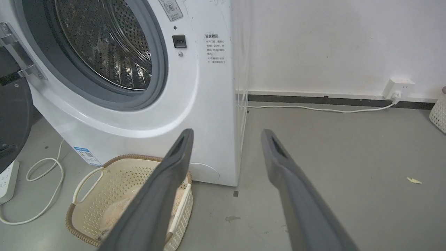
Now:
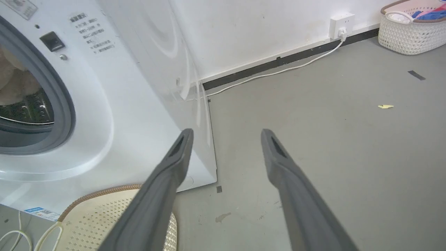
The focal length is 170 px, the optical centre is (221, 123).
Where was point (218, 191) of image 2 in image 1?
[235, 195]
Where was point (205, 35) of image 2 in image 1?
[268, 55]
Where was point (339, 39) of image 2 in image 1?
[391, 101]
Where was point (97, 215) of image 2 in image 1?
[130, 173]
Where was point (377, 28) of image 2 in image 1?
[432, 103]
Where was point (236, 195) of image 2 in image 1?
[249, 205]
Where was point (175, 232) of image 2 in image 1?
[188, 213]
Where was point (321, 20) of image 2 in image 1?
[380, 77]
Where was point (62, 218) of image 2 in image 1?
[106, 166]
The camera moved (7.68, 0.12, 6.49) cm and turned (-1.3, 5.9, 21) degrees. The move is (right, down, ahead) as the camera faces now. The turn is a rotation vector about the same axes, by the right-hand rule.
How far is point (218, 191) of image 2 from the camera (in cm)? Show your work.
Match in image 1: (235, 195)
Lens distortion: small
With the camera's turn undone = (235, 195) rotated by (1.3, -5.9, -21) degrees = (241, 183)
Parallax in x = 241 - 218 = 23 px
Pixels from centre = 241 - 221 = 20 px
Depth = (focal length * move right - pixels from centre * move ahead) / parallax = (170 * 7.68 - 20 * 6.49) / 23 = (1305.6 - 129.8) / 23 = 1175.8 / 23 = 51.1 cm
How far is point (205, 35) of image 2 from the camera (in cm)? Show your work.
Match in image 1: (268, 55)
Lens distortion: small
With the camera's turn undone = (268, 55) rotated by (1.3, -5.9, -21) degrees = (223, 42)
Parallax in x = 223 - 205 = 18 px
Pixels from centre = 223 - 221 = 2 px
Depth = (focal length * move right - pixels from centre * move ahead) / parallax = (170 * 7.68 - 2 * 6.49) / 18 = (1305.6 - 12.98) / 18 = 1292.62 / 18 = 71.8 cm
